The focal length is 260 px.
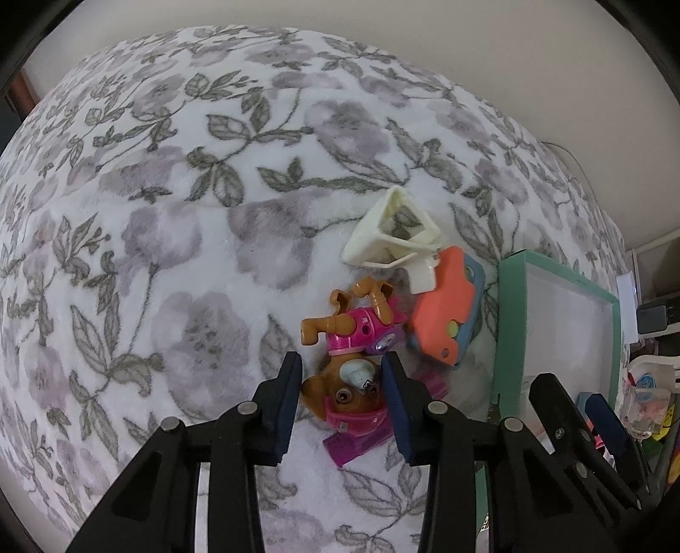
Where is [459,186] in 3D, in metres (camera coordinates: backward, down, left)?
(-0.186, -0.086, -0.099)

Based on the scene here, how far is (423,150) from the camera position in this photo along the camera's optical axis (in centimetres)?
18.7

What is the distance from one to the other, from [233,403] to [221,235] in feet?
0.322

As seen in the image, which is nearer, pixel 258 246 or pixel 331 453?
pixel 331 453

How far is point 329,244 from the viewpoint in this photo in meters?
0.157

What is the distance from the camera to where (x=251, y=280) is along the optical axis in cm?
14.4

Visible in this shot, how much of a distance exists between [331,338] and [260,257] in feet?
0.210

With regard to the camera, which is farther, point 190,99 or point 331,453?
point 190,99

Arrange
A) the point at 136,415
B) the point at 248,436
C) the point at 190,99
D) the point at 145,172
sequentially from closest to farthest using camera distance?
the point at 248,436
the point at 136,415
the point at 145,172
the point at 190,99

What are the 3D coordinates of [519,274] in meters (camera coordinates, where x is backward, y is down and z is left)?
(-0.151, -0.013, -0.127)

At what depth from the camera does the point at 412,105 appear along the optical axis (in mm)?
202

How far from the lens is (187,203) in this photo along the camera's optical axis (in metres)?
0.144

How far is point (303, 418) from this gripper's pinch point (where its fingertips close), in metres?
0.041

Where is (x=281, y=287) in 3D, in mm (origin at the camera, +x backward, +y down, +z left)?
(-147, -3, 33)

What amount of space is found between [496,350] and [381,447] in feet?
0.352

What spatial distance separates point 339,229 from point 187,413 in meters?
0.145

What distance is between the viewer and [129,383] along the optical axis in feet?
0.382

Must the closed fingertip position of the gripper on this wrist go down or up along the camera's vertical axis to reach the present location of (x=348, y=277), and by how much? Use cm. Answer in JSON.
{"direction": "up", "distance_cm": 4.4}

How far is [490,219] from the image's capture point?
188mm

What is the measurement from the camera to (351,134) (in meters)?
0.178

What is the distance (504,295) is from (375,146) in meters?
0.150

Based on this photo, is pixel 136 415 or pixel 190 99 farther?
pixel 190 99

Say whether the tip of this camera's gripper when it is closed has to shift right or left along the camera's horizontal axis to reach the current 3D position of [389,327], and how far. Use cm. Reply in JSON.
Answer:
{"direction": "right", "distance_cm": 2.6}

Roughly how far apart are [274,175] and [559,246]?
29.0 cm

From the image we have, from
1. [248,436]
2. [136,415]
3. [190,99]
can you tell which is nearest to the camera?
[248,436]

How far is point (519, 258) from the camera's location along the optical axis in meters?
0.154

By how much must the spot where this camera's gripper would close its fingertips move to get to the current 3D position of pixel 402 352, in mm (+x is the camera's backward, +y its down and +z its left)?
(-22, 1, -39)
